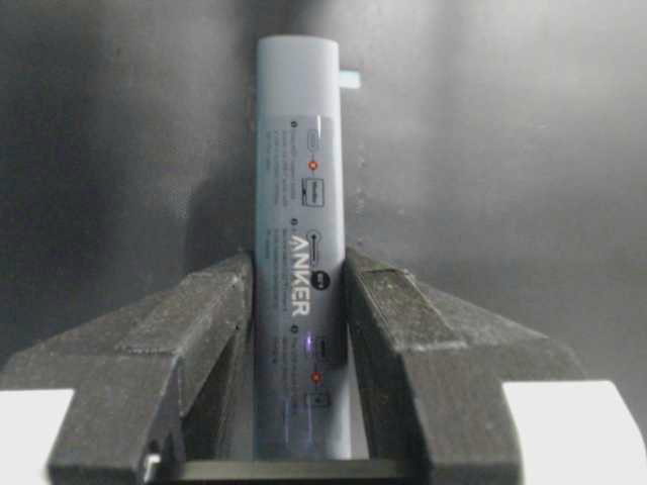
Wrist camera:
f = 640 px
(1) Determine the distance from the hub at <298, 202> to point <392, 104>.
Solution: 2.2 in
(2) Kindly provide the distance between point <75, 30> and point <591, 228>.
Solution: 6.4 in
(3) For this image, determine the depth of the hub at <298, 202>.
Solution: 5.9 in
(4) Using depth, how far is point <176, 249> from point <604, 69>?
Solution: 5.7 in
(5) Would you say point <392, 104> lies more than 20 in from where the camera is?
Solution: no
